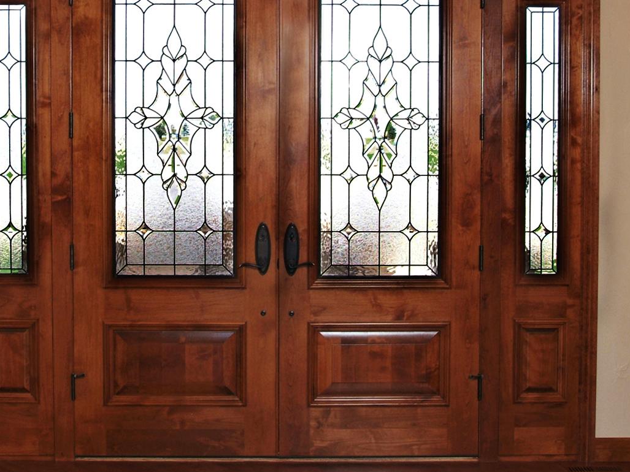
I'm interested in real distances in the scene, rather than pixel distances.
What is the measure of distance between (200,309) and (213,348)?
0.65 ft

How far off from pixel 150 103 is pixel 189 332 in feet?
3.61

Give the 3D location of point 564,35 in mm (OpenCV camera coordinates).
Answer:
(1184, -954, 3780)

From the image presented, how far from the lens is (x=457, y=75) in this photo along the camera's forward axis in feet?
12.3

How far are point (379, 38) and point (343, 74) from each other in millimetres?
238

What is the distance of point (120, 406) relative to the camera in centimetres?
379

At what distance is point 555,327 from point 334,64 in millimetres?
1643

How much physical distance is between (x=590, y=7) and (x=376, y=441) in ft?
7.54

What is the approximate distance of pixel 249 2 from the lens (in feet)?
12.0

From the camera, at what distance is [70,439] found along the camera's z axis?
377 cm

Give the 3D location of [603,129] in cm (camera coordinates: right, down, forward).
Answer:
(138, -51, 381)

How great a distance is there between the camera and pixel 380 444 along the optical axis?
3.84 meters

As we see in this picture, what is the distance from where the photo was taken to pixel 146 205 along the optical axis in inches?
147

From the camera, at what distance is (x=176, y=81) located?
3.69m

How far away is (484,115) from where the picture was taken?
3.76 metres

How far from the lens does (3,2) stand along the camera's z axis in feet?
12.0

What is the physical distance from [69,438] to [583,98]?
2922 millimetres

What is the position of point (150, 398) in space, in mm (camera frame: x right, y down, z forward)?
(-785, 772, 3793)
